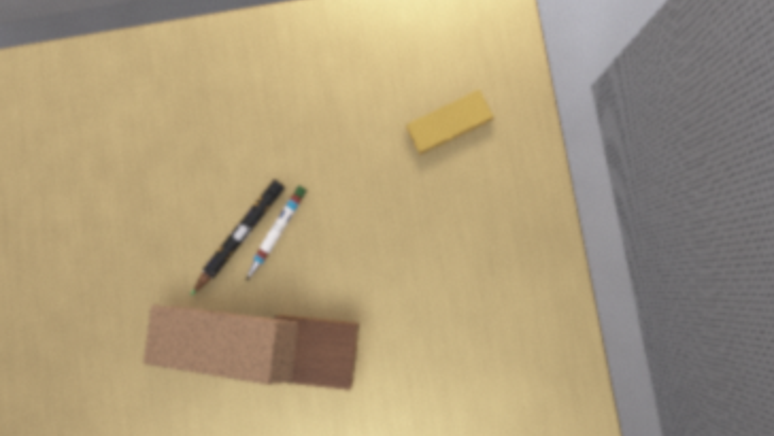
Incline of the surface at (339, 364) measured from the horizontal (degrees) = 1
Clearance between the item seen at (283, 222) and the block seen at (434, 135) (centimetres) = 10.5
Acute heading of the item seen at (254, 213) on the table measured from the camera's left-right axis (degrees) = 52
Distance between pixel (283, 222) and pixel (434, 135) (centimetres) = 15.5
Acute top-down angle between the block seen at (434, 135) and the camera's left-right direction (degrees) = 26
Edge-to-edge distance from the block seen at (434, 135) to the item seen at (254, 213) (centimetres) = 12.2
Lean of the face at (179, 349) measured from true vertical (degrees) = 68
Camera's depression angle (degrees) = 85
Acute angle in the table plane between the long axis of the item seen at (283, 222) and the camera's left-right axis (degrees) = 59
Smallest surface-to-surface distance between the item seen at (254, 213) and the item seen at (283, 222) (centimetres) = 0.8
